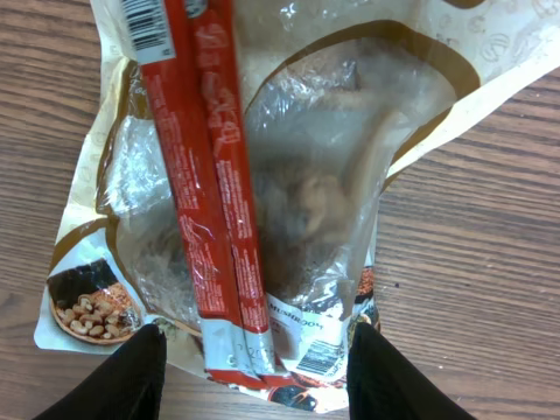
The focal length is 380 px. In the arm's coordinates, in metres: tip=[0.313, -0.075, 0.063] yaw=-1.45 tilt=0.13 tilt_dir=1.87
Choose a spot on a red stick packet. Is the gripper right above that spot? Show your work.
Red stick packet: pixel (154, 16)
Spot straight below the gripper: (255, 299)
Offset right in the picture ≈ -0.026 m
Offset up in the picture ≈ 0.073 m
Picture right, in the arm's axes = (cos(yaw), sin(yaw)) = (cos(-1.45), sin(-1.45)) = (0.121, -0.993)
Picture up, in the arm's axes = (-sin(yaw), cos(yaw)) = (0.993, 0.121)
Move = offset right × picture right + offset up × picture up = -0.026 × (0.121, -0.993) + 0.073 × (0.993, 0.121) = (0.069, 0.035) m
Target = tip + move = (0.313, -0.075) + (0.069, 0.035) = (0.382, -0.040) m
Length of the move = √(0.069² + 0.035²) = 0.077 m
Lined up (within 0.02 m)? 0.077 ≥ 0.02, so no
